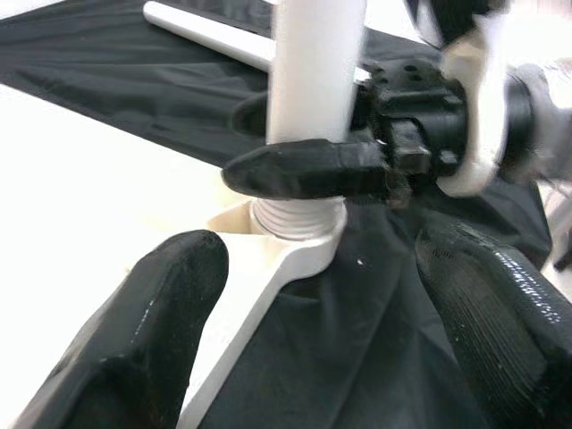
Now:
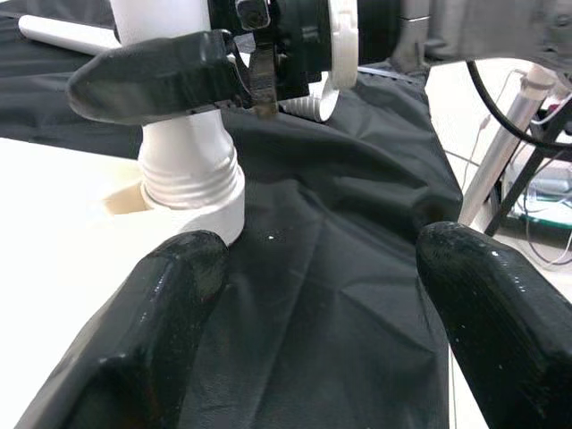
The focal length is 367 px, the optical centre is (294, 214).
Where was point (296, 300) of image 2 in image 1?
[375, 327]
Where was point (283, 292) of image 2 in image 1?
[364, 317]
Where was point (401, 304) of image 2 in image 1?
hidden
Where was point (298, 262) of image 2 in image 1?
[381, 289]
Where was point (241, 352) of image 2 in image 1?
[322, 368]
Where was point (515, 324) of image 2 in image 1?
on the gripper
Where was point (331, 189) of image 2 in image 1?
[419, 219]
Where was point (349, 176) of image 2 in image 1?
[438, 209]
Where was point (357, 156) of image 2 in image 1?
hidden
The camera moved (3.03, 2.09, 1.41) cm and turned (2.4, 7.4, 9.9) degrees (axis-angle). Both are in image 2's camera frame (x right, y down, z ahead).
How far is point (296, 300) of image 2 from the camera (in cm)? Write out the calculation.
Match in image 1: (375, 327)
Lens distortion: small
With the camera's turn undone = (375, 327) rotated by (-2.4, -7.4, -9.9) degrees = (347, 330)
Shift in x = 347 - 296 = 51 px
Pixels from centre = 347 - 294 = 53 px
Depth = (focal length * move right - pixels from centre * move ahead) / shift = (367 * 3.03 - 53 * 1.41) / 51 = (1112.01 - 74.73) / 51 = 1037.28 / 51 = 20.3 cm
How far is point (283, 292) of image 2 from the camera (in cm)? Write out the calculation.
Match in image 1: (364, 317)
Lens distortion: small
With the camera's turn undone = (364, 317) rotated by (-2.4, -7.4, -9.9) degrees = (334, 322)
Shift in x = 334 - 283 = 51 px
Pixels from centre = 334 - 294 = 40 px
Depth = (focal length * move right - pixels from centre * move ahead) / shift = (367 * 3.03 - 40 * 1.41) / 51 = (1112.01 - 56.4) / 51 = 1055.61 / 51 = 20.7 cm
